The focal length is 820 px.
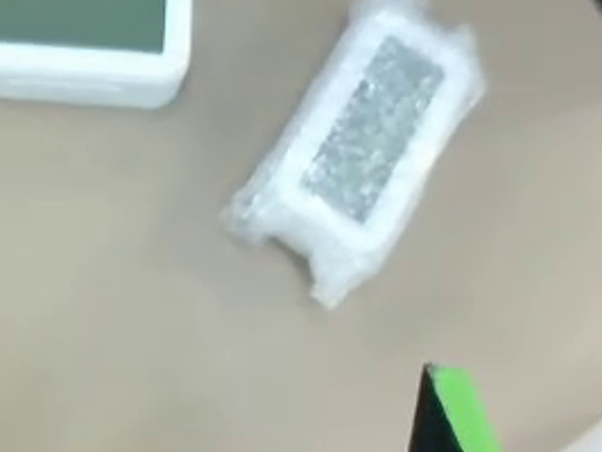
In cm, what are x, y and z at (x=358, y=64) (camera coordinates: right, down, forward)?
(3.3, -8.9, 45.1)

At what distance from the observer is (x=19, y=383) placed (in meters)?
0.42

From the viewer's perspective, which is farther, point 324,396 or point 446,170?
point 446,170

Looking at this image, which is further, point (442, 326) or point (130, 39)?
point (442, 326)

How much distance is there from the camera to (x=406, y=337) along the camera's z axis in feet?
1.57

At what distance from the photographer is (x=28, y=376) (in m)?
0.42

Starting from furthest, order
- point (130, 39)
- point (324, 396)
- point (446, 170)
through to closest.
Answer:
1. point (446, 170)
2. point (324, 396)
3. point (130, 39)

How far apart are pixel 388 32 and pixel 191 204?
0.490 feet

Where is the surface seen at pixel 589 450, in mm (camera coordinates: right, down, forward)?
(167, 128, 441)

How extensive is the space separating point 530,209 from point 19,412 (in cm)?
33.3

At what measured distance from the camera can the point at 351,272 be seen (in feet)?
1.41

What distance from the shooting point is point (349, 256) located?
16.83 inches

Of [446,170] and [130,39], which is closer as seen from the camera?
[130,39]

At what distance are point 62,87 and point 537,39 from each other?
0.32m

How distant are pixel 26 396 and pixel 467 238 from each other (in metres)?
0.28

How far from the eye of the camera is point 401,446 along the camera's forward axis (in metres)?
0.46

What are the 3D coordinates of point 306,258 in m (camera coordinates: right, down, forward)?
(0.004, 0.019, 0.472)

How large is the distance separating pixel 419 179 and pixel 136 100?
16.4 cm

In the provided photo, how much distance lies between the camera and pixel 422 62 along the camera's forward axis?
46.2cm

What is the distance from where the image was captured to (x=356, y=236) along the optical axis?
1.406ft

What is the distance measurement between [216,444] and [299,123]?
0.591 feet

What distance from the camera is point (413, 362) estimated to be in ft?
1.56

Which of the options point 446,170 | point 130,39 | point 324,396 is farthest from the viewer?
point 446,170
